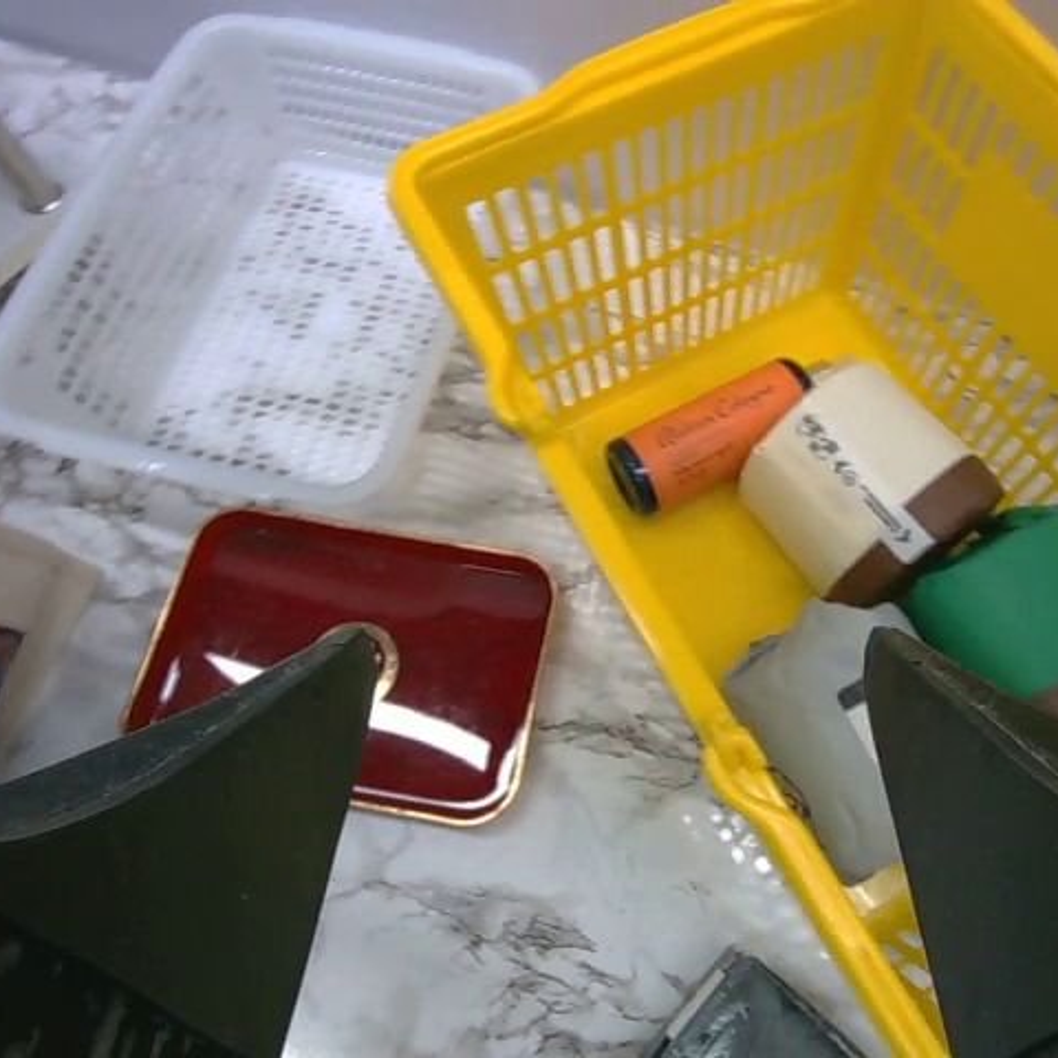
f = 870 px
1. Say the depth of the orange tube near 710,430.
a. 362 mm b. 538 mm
b
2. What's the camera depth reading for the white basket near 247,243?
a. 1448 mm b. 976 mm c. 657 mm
c
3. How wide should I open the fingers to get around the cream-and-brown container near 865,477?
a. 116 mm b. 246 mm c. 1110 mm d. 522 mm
a
